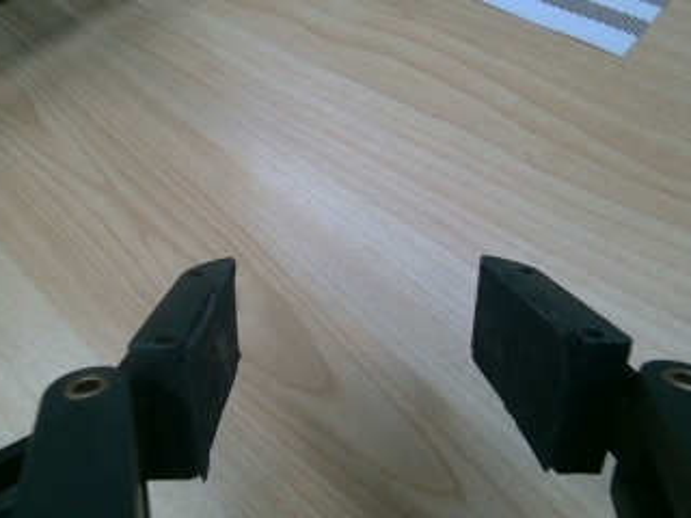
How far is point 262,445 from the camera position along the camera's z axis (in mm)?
119

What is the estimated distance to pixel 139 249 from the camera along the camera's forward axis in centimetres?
14.8

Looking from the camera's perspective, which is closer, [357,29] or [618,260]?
[618,260]

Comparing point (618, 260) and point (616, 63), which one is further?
point (616, 63)

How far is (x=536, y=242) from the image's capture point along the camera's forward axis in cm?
14.7

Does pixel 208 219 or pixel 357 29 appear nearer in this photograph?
pixel 208 219

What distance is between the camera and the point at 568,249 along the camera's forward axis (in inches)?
5.74

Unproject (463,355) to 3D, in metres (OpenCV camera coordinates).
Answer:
(0.032, 0.026, 0.131)

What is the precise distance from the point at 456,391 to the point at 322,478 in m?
0.041

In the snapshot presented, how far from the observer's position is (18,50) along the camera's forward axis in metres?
0.199

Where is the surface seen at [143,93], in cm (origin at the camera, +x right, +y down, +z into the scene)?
(-8.1, -6.6, 18.3)

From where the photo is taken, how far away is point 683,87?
178mm

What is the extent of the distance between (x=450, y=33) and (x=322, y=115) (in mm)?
68

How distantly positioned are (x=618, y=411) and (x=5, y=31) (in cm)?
27.0

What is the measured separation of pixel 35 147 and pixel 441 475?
17.8cm

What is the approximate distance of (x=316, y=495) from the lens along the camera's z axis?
114 mm

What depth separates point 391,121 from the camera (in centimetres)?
17.3
